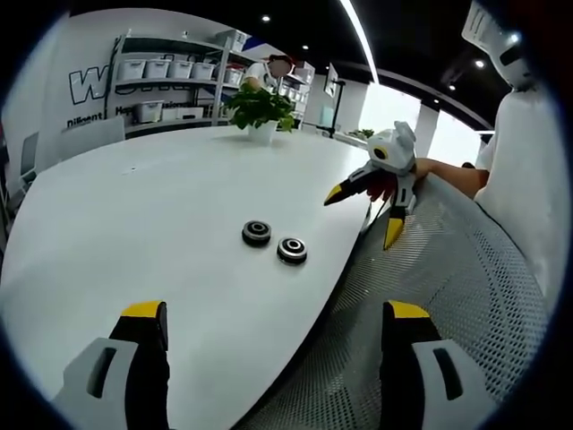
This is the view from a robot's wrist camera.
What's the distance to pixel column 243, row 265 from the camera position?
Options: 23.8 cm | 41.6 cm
23.8 cm
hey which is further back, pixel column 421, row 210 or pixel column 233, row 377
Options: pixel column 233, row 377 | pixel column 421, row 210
pixel column 421, row 210
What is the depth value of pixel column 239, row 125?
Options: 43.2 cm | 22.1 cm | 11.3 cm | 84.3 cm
84.3 cm
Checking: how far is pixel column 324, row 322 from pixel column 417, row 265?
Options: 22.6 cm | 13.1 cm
13.1 cm
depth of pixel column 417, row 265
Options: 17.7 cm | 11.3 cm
17.7 cm
